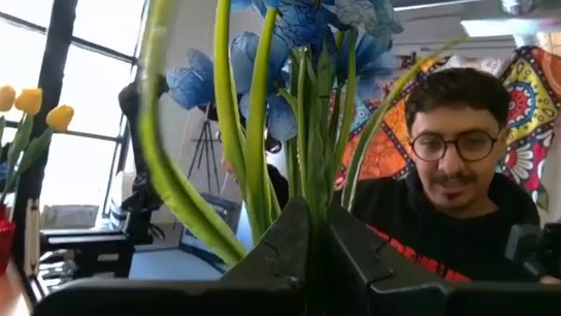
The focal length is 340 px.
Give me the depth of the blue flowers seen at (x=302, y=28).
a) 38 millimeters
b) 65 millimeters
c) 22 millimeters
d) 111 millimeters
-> d)
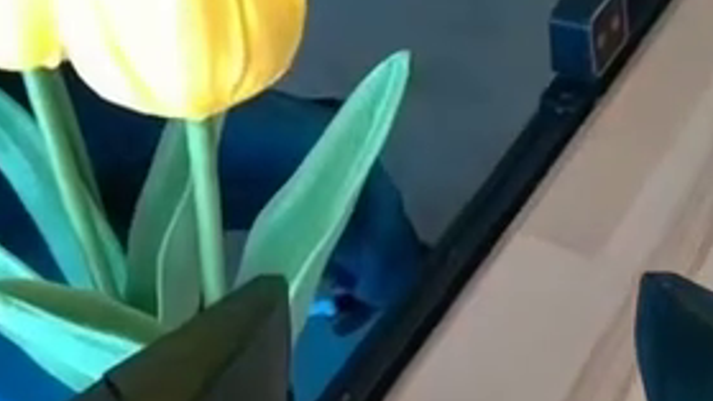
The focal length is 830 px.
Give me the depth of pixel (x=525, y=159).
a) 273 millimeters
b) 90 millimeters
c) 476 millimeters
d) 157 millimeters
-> c)
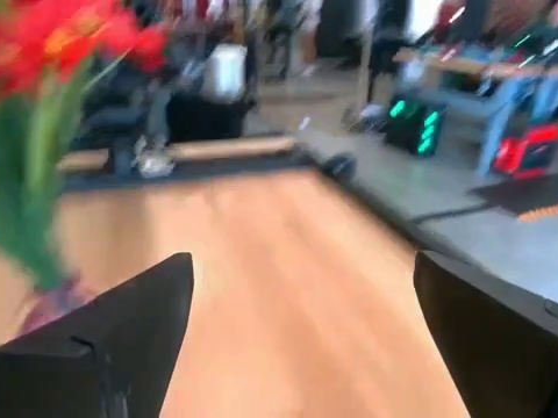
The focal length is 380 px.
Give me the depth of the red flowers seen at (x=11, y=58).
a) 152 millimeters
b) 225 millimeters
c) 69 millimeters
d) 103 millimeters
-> a)
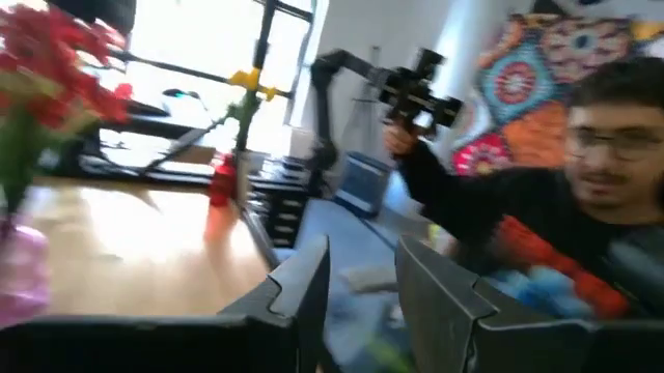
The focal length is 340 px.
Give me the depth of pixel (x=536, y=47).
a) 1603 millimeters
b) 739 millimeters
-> a)
